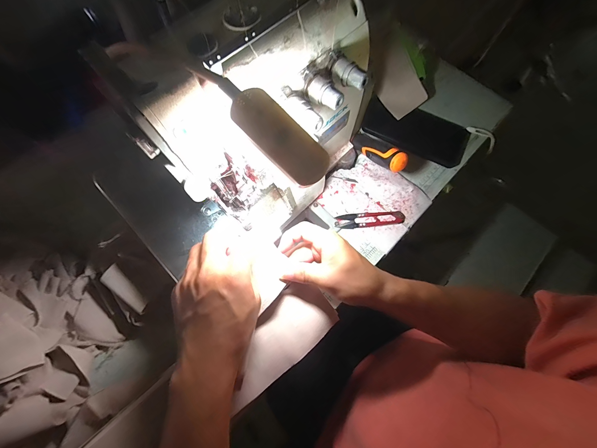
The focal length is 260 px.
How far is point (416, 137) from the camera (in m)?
0.438
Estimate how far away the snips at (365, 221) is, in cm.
39.6
